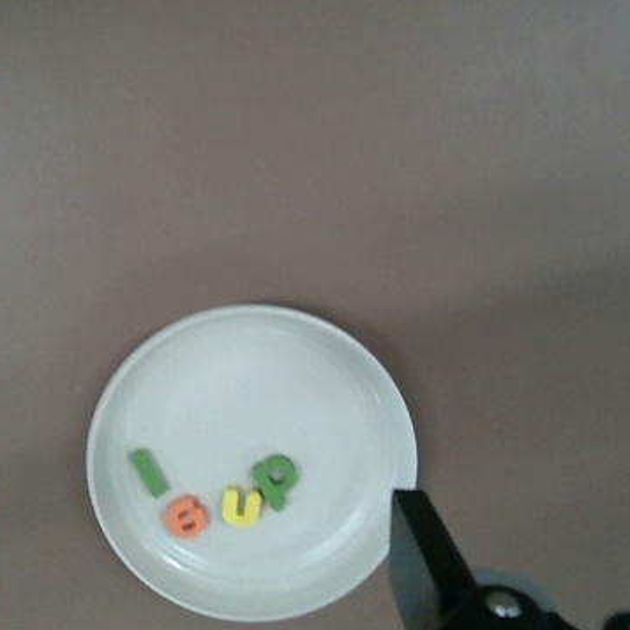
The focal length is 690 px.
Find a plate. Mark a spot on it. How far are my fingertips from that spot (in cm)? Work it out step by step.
Where the fingertips would meet: pixel (196, 503), depth ≈ 16.4 cm
Plate: pixel (233, 389), depth ≈ 42.4 cm
Ahead = object depth − fingertip depth = 42.4 − 16.4 = 26.0 cm
Right of the fingertips ≈ 0.6 cm
Down from the fingertips ≈ 2.3 cm
Distance = √(ahead² + right² + down²) = √(26.0² + 0.6² + 2.3²) = 26.1 cm
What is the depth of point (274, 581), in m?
0.432
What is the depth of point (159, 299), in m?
0.424
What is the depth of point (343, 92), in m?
0.409
